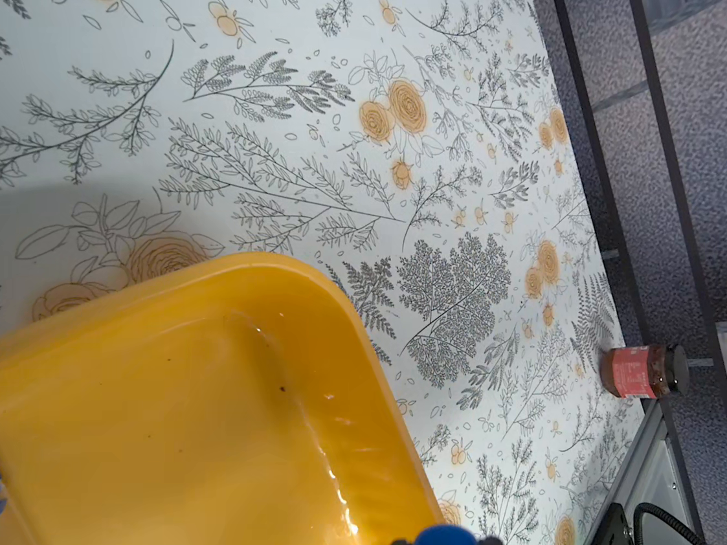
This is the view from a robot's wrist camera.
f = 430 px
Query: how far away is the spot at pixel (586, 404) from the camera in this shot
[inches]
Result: ~17.8 in
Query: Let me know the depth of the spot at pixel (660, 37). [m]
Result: ~0.475 m
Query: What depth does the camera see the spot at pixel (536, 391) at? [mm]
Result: ~398 mm
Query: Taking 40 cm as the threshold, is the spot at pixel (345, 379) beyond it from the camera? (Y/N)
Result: N
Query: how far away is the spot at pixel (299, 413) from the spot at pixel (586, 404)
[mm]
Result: ~358 mm
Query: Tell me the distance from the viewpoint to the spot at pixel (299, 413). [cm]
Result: ~25.1 cm
